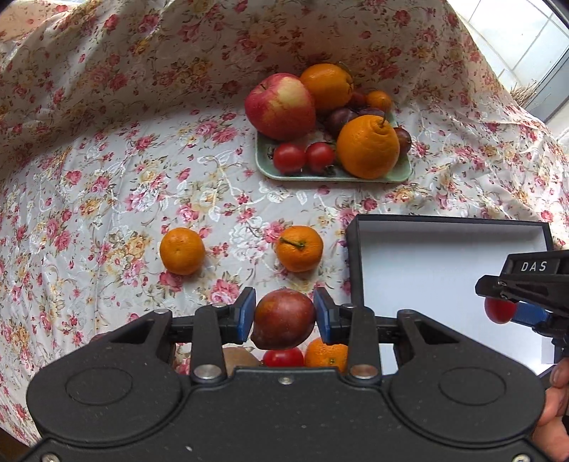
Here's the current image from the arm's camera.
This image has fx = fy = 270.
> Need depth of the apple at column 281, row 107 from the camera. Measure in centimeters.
24.0
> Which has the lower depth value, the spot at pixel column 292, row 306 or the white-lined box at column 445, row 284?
spot at pixel column 292, row 306
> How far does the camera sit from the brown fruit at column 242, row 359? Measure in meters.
0.193
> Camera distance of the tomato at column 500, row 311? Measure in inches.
6.0
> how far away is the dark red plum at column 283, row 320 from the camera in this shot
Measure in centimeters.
12.4
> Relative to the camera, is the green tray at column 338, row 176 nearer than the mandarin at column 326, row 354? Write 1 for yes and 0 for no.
0
